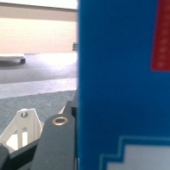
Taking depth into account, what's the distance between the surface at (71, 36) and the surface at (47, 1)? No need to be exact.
roughly 0.3 m
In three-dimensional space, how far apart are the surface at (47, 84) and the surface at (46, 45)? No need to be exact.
roughly 0.4 m
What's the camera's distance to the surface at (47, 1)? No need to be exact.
roughly 1.3 m
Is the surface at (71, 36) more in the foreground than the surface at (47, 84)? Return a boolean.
true
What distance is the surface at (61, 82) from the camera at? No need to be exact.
roughly 1.8 m
